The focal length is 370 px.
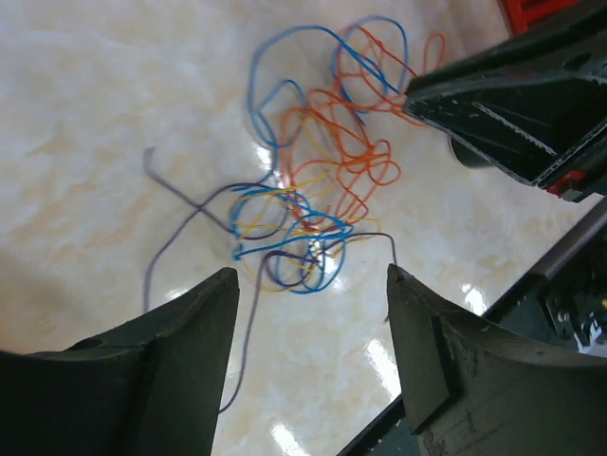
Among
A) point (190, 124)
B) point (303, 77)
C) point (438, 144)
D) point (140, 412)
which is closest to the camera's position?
point (140, 412)

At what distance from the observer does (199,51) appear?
23.8cm

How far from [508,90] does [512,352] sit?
147 millimetres

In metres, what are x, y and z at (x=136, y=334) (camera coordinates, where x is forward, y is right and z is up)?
(0.081, -0.038, -0.023)

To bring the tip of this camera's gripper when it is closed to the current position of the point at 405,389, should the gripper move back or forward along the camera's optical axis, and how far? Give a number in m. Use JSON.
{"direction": "back", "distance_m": 0.032}

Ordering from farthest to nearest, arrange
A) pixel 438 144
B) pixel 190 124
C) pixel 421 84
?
pixel 438 144
pixel 190 124
pixel 421 84

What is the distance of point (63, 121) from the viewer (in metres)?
0.210

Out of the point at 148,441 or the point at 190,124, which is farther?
the point at 190,124

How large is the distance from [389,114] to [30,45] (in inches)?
9.49

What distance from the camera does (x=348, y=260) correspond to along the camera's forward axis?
0.297m

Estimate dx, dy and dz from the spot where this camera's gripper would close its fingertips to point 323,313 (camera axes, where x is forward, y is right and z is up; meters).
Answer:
(0.142, 0.011, -0.048)

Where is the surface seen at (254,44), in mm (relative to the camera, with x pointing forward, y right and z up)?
(252, -37, 126)

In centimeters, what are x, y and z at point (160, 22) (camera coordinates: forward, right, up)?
(22.7, -9.1, 12.7)

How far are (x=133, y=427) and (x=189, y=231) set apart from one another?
7.35 inches

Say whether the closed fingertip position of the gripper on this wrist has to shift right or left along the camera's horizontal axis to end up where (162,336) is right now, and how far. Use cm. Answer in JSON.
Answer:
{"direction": "left", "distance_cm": 3.2}

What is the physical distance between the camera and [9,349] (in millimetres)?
207

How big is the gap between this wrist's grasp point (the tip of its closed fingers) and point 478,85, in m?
0.120

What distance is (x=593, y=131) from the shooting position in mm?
159

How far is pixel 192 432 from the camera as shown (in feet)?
0.308

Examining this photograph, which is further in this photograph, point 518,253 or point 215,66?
point 518,253

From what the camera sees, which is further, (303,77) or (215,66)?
(303,77)

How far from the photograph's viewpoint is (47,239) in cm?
21.1

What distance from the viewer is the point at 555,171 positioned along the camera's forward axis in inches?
7.11

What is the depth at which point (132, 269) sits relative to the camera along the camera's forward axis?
9.09 inches

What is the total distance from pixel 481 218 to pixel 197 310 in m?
0.326

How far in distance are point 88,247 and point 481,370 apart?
0.225 metres

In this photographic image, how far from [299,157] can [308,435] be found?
0.219m
